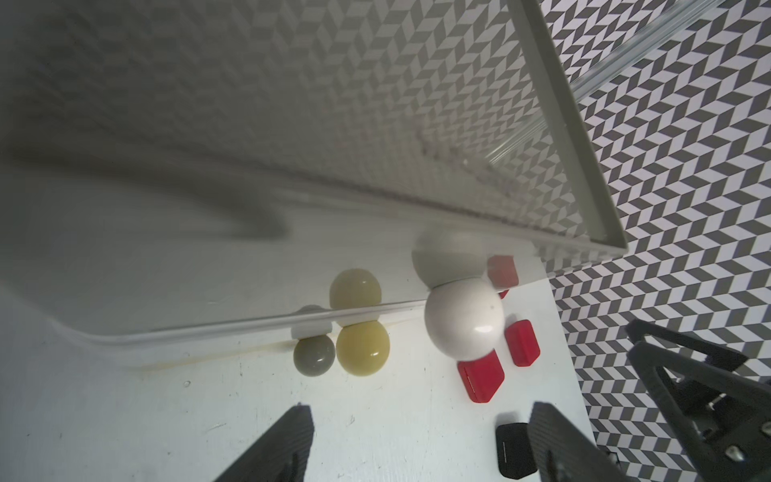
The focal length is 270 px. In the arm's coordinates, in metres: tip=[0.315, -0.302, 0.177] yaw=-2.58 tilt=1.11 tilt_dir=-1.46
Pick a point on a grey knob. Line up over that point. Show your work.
Grey knob: at (313, 356)
Where the gripper would land: (269, 407)
Gap right in the picture ≈ 0.012 m
Gap up in the picture ≈ 0.031 m
Picture right, in the arm's axes = (cos(yaw), sin(yaw)) = (cos(-2.58), sin(-2.58)) = (-0.846, -0.533)
Picture up, in the arm's axes = (-sin(yaw), cos(yaw)) = (0.533, -0.846)
Move = gap right × picture right + gap up × picture up = 0.012 × (-0.846, -0.533) + 0.031 × (0.533, -0.846) = (0.006, -0.033) m
Goal = tip + move = (0.315, -0.302) + (0.006, -0.033) = (0.321, -0.335) m
Length of the move = √(0.006² + (-0.033)²) = 0.034 m
Lined up already (within 0.02 m)? 0.034 ≥ 0.02, so no
